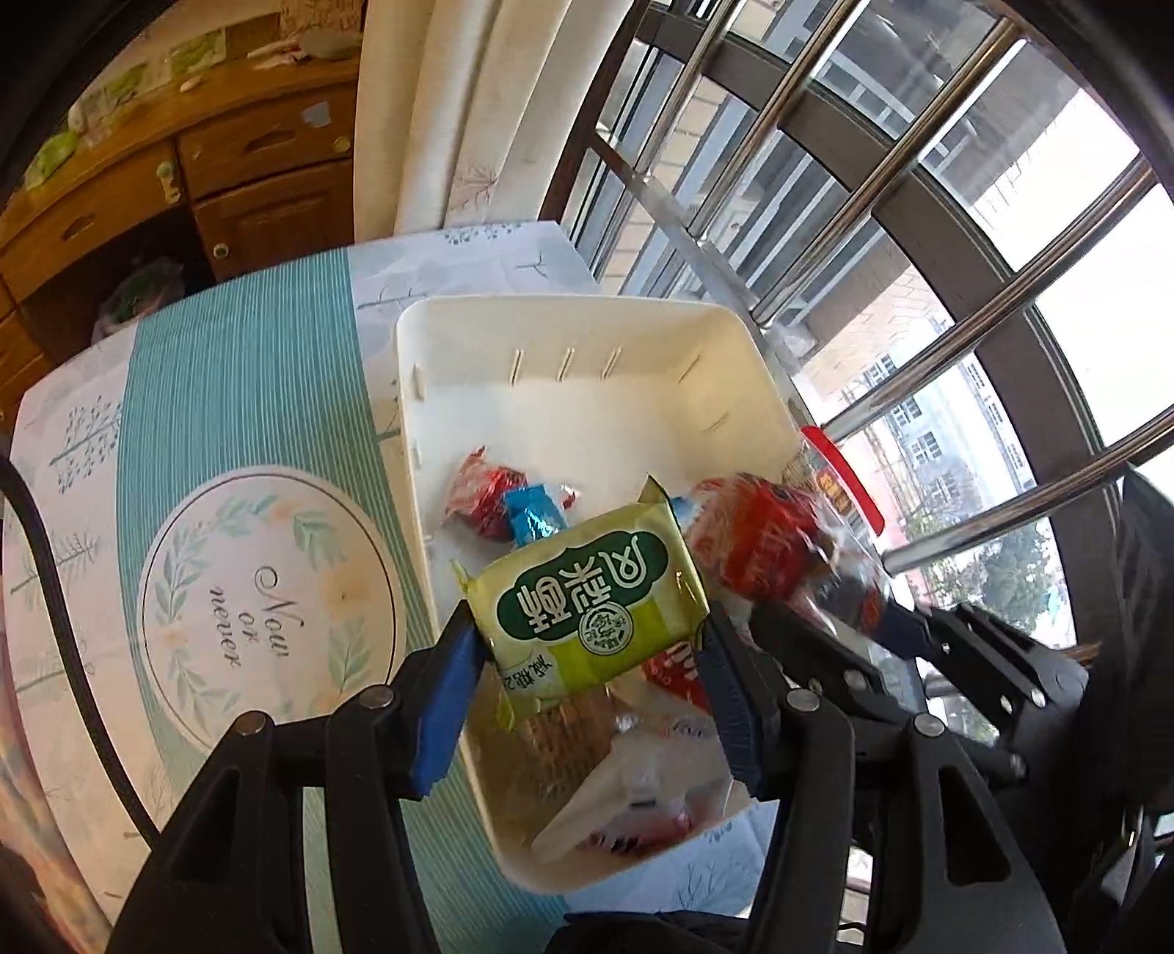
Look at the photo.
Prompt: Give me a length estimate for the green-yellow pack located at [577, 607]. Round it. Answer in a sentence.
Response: It measures roughly 5 cm.

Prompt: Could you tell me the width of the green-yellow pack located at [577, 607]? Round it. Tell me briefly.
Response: About 4 cm, judging by the image.

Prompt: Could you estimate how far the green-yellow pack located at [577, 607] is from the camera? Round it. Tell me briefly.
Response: Around 11 cm.

